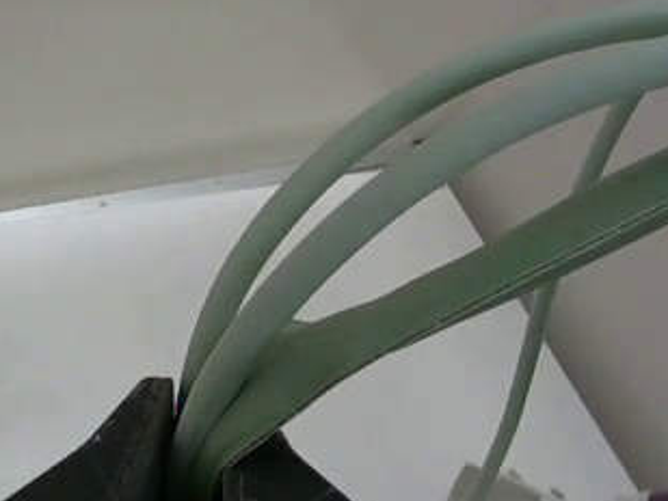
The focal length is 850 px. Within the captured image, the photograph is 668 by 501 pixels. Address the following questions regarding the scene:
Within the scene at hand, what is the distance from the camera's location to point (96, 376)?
64.3cm

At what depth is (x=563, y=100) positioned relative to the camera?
0.110m

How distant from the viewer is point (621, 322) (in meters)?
0.905

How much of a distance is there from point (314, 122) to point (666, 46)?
2.431ft

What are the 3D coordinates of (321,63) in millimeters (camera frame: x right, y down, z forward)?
(-13, -163, 758)

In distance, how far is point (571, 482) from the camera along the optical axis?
83.8 cm

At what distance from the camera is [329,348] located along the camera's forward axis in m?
0.112

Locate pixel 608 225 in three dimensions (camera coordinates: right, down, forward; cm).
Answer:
(3.5, -0.3, 11.3)

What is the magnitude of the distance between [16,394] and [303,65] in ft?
1.208

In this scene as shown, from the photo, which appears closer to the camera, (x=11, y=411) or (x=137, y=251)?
(x=11, y=411)

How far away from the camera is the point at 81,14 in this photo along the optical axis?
55.5cm

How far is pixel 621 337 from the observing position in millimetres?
907

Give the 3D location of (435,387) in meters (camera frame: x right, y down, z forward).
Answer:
(0.096, 0.132, 0.816)

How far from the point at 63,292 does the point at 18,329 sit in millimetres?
53

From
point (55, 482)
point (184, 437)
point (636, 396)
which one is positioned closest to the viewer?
point (55, 482)

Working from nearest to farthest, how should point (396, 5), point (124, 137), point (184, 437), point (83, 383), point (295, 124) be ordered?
point (184, 437) → point (83, 383) → point (124, 137) → point (396, 5) → point (295, 124)

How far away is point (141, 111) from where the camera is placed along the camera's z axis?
0.680 meters

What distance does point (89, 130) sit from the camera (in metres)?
0.665

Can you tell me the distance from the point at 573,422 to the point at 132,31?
587mm

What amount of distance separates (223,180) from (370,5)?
0.221 meters

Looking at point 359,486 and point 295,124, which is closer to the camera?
point 359,486

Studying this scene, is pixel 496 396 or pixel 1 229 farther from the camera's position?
pixel 496 396

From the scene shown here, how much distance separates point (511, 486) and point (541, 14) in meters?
0.679
